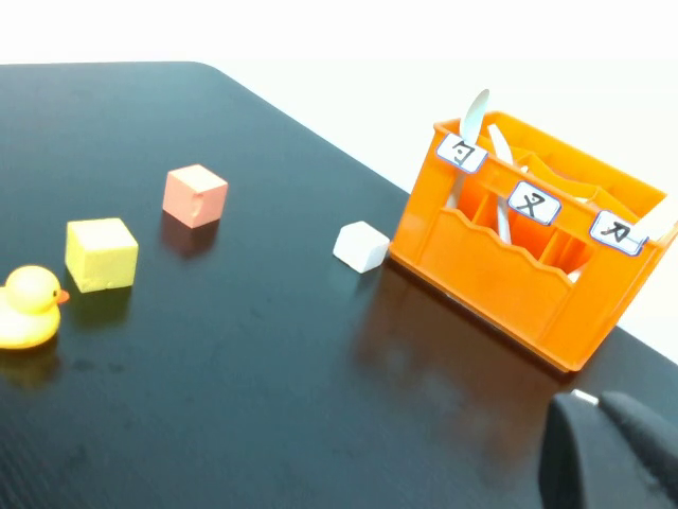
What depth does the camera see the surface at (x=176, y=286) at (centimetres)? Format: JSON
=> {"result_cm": 47.5}
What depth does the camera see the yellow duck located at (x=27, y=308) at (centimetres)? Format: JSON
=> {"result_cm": 37.7}
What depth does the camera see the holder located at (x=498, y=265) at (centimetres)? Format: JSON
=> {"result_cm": 55.1}
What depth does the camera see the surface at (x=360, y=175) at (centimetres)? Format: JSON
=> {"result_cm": 74.7}
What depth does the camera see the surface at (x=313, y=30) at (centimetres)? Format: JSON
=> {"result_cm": 79.3}
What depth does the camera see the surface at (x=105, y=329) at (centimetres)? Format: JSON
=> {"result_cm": 41.7}
